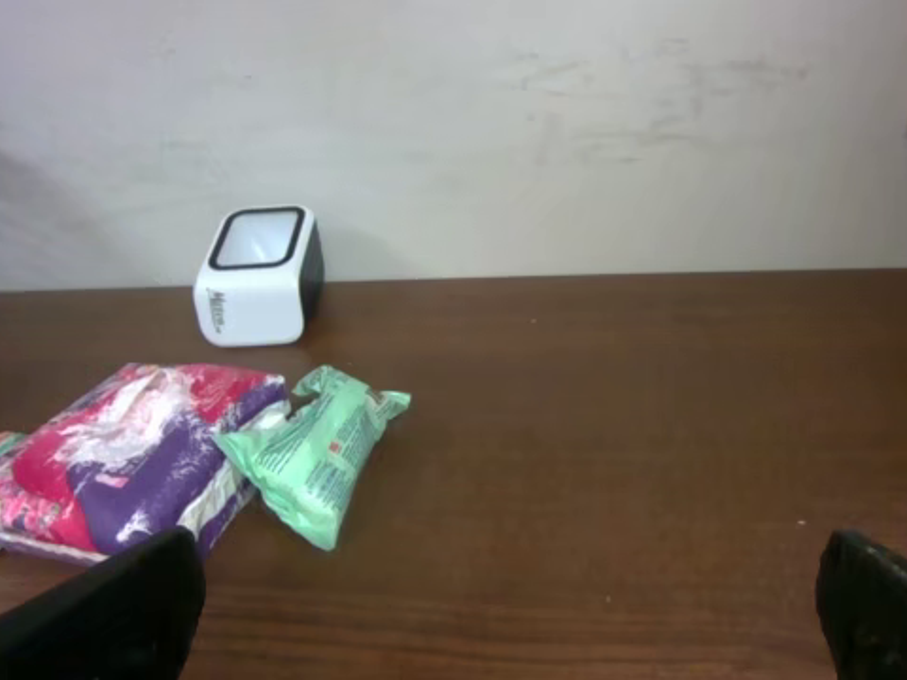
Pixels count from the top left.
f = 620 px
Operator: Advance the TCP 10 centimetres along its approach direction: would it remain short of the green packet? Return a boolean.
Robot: true
